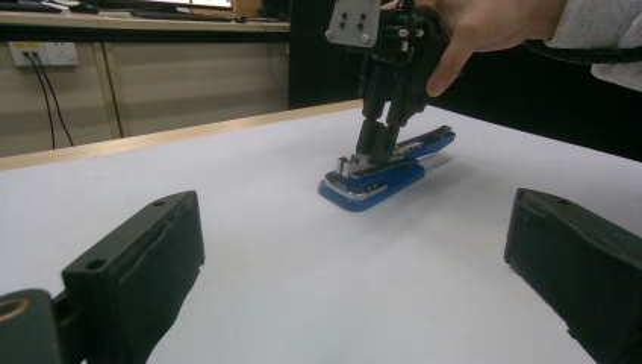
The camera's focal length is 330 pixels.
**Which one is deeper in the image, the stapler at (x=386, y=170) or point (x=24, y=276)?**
The stapler at (x=386, y=170)

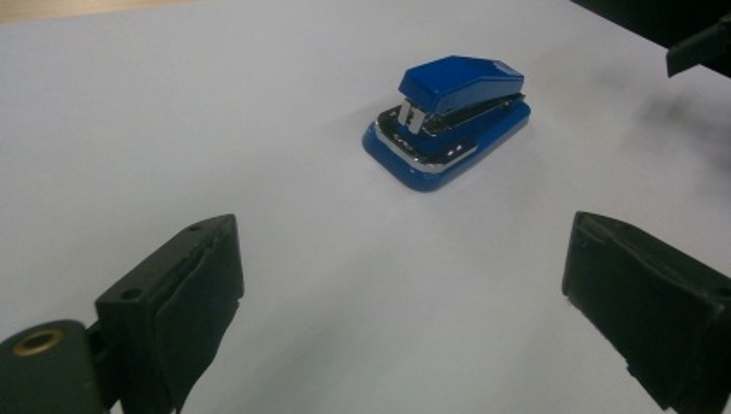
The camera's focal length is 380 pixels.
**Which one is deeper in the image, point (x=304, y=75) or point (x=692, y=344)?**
Point (x=304, y=75)

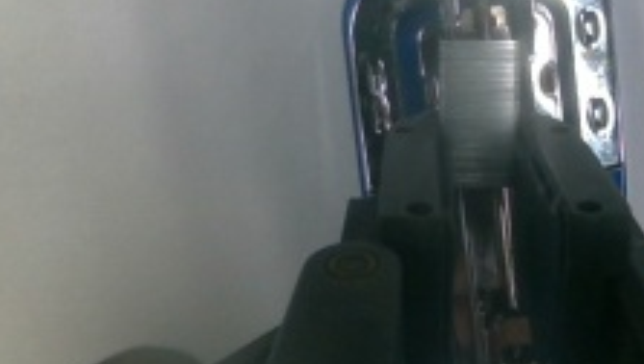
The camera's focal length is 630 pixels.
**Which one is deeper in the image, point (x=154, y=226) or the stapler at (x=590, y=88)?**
Point (x=154, y=226)

